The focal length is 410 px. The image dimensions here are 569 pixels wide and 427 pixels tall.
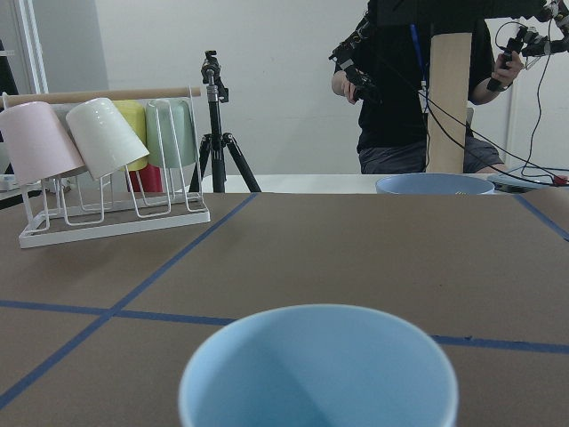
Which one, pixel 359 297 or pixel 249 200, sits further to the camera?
pixel 249 200

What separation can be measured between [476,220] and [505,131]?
2064mm

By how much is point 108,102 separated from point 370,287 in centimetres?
37.9

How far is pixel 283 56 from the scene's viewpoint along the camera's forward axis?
7.812 feet

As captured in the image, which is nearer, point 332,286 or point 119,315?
point 119,315

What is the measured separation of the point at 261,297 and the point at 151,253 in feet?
0.561

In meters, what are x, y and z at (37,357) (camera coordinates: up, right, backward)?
(-0.096, -0.168, -0.280)

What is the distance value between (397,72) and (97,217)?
1.206m

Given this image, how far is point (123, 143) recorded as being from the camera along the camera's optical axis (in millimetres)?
493

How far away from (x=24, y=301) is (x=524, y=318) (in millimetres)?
406

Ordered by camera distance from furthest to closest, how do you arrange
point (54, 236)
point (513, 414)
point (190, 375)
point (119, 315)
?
point (54, 236)
point (119, 315)
point (513, 414)
point (190, 375)

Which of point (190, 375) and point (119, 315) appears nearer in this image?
point (190, 375)

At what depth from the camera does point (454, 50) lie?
1.094m

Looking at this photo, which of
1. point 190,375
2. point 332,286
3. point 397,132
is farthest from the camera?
point 397,132

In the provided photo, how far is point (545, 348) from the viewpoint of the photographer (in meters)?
0.262

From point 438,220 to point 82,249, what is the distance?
429 millimetres

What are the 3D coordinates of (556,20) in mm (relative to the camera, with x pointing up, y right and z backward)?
(520, 723, -1094)

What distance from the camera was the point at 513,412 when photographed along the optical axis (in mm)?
213

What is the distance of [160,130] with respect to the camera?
1.798 ft

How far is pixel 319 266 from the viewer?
40.0 cm

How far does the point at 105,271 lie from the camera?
1.357 ft

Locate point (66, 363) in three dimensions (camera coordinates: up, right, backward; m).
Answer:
(-0.097, -0.144, -0.272)

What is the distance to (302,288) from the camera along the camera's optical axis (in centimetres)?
35.7
